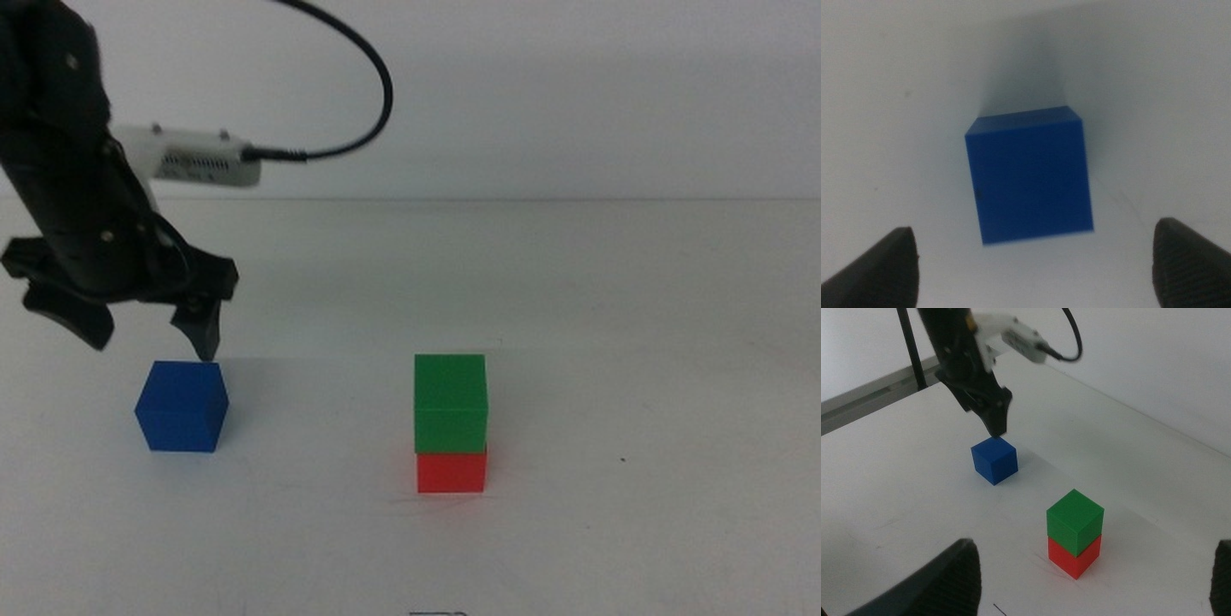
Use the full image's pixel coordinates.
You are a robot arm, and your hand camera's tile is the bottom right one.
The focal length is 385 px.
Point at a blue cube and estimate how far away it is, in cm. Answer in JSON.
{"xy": [994, 460], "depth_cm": 58.5}
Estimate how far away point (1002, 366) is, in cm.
89.1
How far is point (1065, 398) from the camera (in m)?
0.811
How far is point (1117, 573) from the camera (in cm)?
51.9
